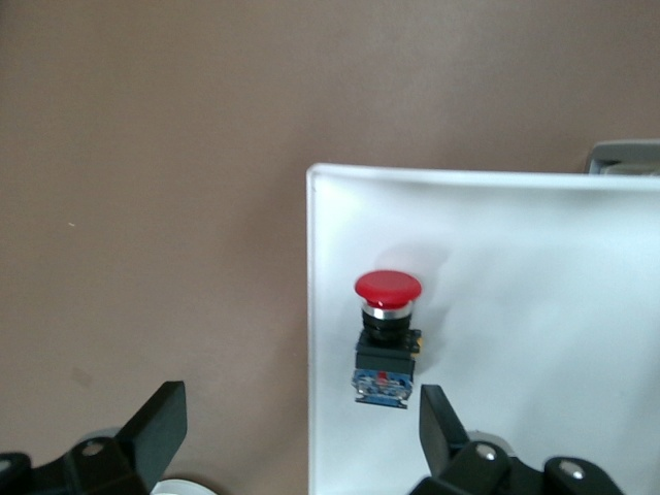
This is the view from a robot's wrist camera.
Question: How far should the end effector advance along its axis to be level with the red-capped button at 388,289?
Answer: About 66 millimeters

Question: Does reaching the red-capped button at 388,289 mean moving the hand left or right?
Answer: Right

